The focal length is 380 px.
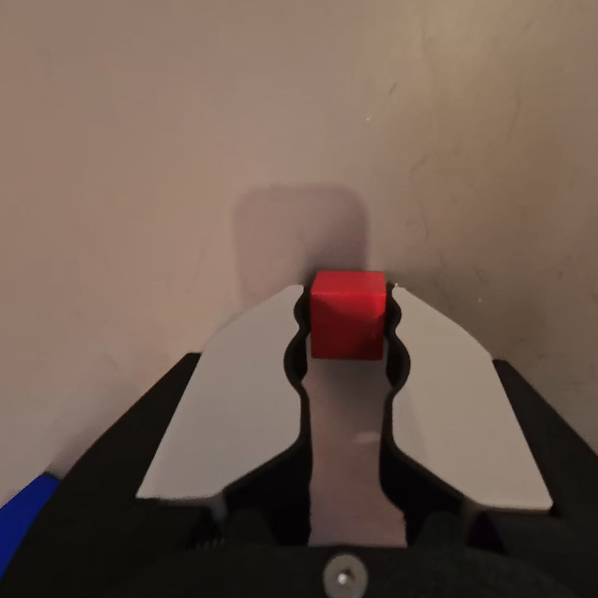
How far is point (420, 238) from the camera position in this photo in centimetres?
13.4

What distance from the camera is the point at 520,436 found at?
0.067 meters

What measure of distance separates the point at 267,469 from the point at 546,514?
0.155 feet

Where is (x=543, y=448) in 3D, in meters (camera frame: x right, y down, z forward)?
(0.047, 0.028, 0.064)

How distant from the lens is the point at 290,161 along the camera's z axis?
0.133m

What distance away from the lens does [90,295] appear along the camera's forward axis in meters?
0.168

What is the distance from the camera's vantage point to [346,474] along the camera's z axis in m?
0.183

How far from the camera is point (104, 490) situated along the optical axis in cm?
6.6

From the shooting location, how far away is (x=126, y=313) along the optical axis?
16.9cm

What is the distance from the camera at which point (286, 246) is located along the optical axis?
5.69 inches

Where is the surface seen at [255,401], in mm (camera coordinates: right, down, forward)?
(-8, 22, 81)

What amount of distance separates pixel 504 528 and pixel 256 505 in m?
0.042

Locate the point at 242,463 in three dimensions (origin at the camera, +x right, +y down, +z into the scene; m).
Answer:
(-0.009, 0.030, 0.068)

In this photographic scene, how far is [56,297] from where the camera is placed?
6.76 inches
